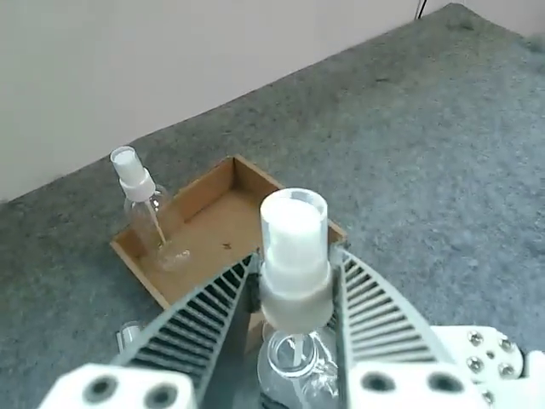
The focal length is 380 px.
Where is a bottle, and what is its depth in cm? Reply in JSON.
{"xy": [154, 217], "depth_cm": 31.5}
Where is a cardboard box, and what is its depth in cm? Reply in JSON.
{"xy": [218, 204], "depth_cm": 41.5}
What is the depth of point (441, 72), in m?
0.537
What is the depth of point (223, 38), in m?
0.471
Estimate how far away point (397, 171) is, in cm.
42.8
